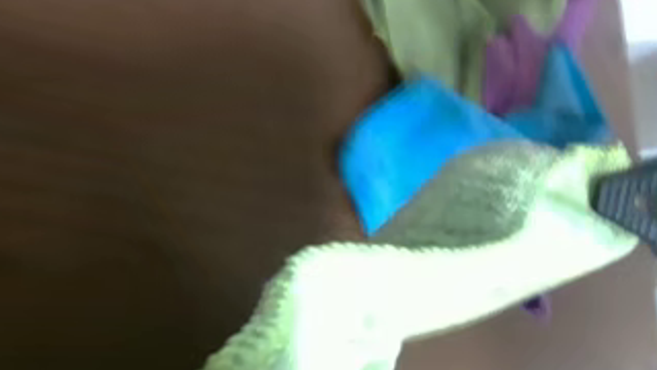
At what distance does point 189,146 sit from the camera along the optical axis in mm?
369

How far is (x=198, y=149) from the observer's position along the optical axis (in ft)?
1.23

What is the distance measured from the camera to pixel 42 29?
1.019ft

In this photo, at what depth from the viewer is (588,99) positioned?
0.64 meters

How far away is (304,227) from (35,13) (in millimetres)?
205

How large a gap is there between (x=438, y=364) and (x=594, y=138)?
0.831ft

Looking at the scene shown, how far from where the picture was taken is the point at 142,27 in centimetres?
35.7

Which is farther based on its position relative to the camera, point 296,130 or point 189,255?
point 296,130

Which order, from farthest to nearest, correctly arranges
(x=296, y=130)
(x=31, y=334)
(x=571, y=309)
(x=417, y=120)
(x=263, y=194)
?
1. (x=571, y=309)
2. (x=417, y=120)
3. (x=296, y=130)
4. (x=263, y=194)
5. (x=31, y=334)

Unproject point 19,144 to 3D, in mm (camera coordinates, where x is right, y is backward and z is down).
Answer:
(-139, -291, -18)

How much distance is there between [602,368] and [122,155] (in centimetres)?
67.3

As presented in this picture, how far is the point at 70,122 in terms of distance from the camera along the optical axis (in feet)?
1.03

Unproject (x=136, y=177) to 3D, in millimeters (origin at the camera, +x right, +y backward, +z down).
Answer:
(-99, -338, -4)

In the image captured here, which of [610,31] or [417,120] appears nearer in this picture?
[417,120]

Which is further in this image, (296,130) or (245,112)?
(296,130)

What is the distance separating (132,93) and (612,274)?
0.73 meters

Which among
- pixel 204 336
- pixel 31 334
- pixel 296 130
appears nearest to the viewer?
pixel 31 334

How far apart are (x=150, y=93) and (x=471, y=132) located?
266 mm

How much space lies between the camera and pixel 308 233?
1.425 feet

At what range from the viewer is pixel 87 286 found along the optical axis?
30.4 centimetres

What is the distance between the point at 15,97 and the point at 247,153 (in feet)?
0.48

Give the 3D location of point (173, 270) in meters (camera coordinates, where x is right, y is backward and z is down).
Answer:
(-0.082, -0.346, 0.045)

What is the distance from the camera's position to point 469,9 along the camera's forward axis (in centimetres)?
60.1
